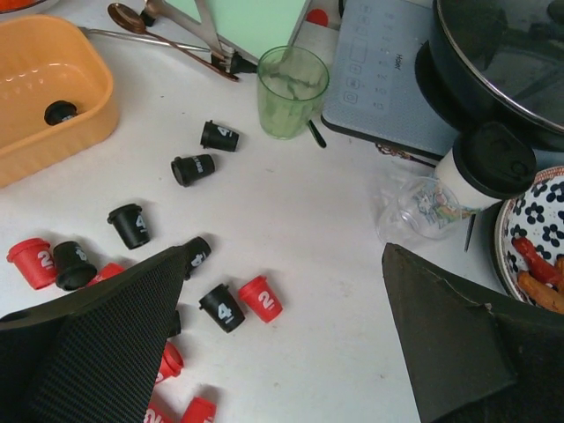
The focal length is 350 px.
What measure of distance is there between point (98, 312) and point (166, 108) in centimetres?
41.3

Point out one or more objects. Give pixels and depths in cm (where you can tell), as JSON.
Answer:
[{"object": "capsules", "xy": [262, 299], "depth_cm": 34.3}, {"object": "basket", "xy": [84, 106]}, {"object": "black-lidded cup", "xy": [480, 168], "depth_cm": 34.0}]

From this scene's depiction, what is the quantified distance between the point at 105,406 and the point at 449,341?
89mm

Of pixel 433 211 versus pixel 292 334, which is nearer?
pixel 292 334

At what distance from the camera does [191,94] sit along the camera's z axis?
46.3cm

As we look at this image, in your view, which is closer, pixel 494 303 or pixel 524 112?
pixel 494 303

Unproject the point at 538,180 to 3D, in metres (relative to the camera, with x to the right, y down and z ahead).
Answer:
(0.299, -0.040, 0.404)

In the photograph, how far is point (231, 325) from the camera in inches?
13.20

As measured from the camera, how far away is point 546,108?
34.9 cm

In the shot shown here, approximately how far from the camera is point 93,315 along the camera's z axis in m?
0.08

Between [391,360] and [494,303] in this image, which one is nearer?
[494,303]

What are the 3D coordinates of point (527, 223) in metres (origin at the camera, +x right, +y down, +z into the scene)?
(0.296, 0.012, 0.418)

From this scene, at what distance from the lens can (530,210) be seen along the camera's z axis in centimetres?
41.9

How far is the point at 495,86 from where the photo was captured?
1.154 ft

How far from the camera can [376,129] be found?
1.409ft

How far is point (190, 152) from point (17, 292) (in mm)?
232

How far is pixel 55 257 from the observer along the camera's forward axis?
0.33 meters

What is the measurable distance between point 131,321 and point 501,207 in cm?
43.3
